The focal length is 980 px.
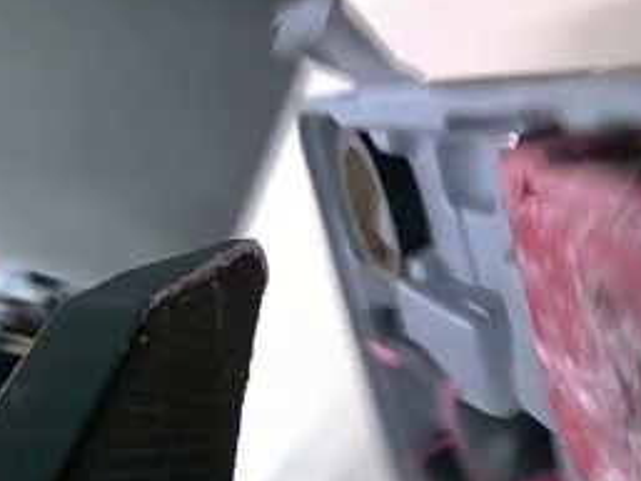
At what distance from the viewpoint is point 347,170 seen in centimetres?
22.2

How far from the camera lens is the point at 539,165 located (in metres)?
0.104

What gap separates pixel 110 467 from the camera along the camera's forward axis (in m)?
0.069

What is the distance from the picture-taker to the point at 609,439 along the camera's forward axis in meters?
0.103

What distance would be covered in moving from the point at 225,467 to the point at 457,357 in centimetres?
9.0

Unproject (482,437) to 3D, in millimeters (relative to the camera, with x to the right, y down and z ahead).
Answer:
(29, 35, 174)

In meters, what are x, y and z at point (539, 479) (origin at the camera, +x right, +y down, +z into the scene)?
(0.036, 0.040, 0.161)

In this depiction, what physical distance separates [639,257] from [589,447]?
37mm

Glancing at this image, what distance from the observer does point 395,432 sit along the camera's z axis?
26.0cm

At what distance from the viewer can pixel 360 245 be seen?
22.3 cm

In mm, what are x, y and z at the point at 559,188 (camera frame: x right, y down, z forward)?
(24, -5, 98)

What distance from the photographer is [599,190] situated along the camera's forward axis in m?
0.088

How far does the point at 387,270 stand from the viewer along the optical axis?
0.697 feet

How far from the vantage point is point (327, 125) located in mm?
214
